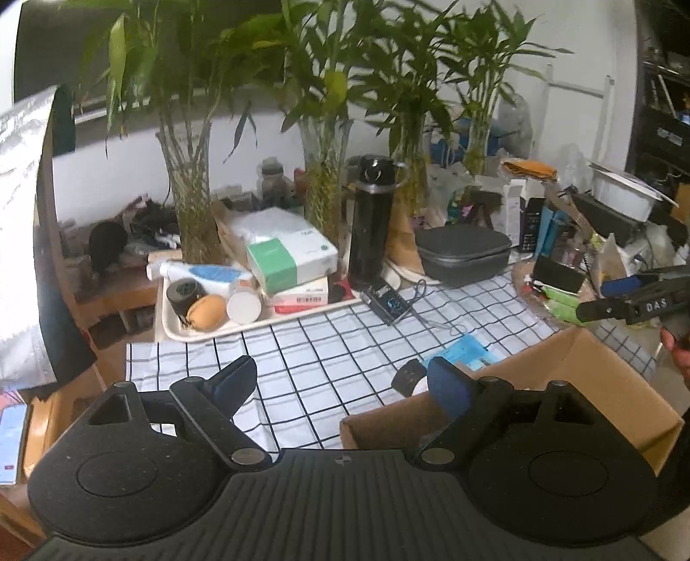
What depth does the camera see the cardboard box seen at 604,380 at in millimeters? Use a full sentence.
Along the camera's viewing axis, the cardboard box seen at 604,380 is 227 millimetres out.
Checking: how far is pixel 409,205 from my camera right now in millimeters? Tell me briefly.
In camera coordinates, pixel 409,205 has a depth of 722 millimetres.
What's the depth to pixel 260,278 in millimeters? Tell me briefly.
Pixel 260,278 lies at roughly 499 millimetres from the camera.
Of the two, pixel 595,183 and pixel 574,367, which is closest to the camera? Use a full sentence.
Looking at pixel 595,183 and pixel 574,367, the camera sits closer to pixel 574,367.
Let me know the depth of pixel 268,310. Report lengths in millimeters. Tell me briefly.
The depth at pixel 268,310 is 523 millimetres.
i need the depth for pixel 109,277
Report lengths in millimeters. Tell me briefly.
Pixel 109,277 appears at a camera distance of 703 millimetres.
